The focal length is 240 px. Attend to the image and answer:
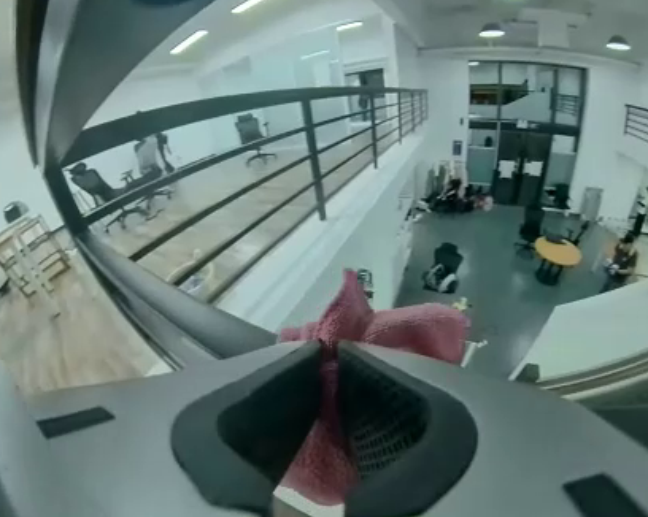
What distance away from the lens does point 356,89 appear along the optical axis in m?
1.83

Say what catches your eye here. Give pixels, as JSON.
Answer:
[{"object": "cloth", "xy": [370, 325]}]

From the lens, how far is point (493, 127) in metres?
5.75

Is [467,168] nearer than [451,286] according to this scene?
No

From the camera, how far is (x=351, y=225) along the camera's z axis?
167.1cm

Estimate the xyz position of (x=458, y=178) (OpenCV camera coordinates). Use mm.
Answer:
(4194, -2433, 6589)

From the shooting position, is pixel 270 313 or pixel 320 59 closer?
pixel 270 313

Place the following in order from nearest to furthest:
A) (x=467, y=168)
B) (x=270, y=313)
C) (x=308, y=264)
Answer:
(x=270, y=313)
(x=308, y=264)
(x=467, y=168)

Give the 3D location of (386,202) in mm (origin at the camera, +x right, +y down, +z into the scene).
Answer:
(641, -570, 2349)

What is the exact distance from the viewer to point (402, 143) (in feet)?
12.12

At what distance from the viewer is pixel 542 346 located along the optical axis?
1826 mm

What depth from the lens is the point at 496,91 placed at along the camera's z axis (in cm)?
510.0

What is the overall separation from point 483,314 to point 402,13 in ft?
17.94

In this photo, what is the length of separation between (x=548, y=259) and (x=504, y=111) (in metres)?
4.84

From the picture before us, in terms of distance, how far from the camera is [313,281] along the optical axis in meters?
1.28

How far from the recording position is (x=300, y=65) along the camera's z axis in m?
4.13

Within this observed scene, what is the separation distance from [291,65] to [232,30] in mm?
2023

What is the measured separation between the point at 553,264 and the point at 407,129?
4.31m
